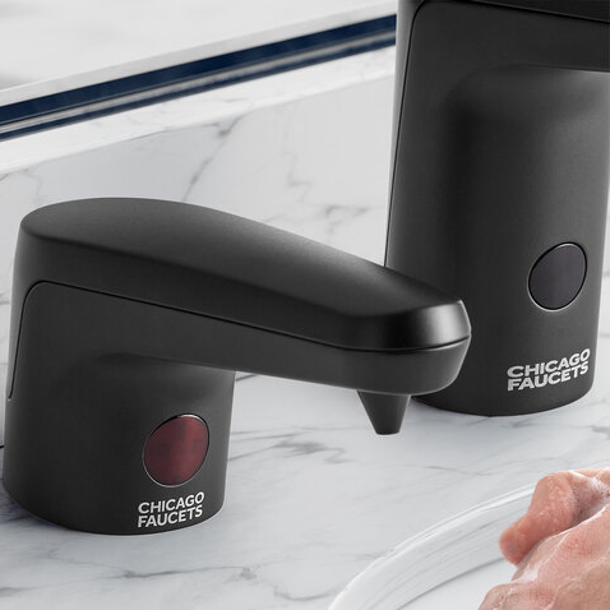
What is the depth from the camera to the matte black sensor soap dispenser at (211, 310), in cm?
101.9
